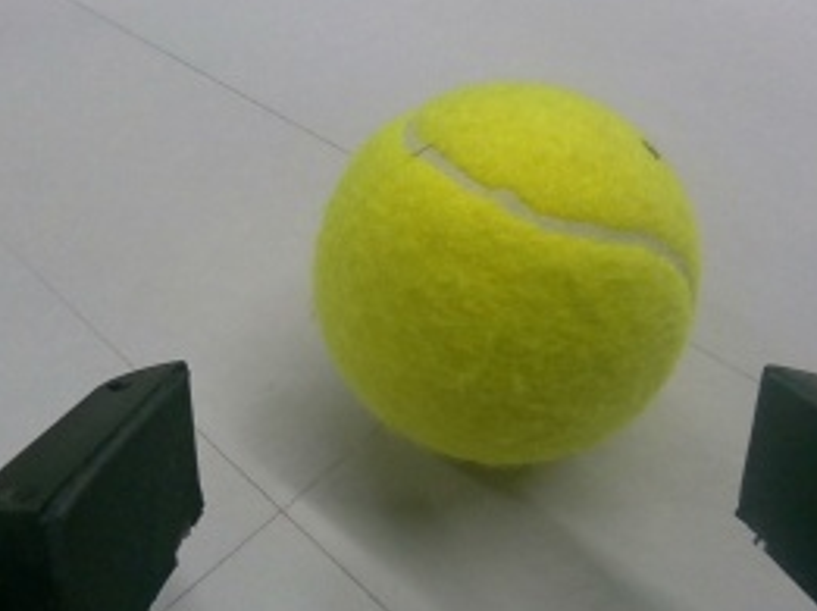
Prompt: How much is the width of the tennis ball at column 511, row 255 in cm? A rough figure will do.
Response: My estimate is 6 cm.

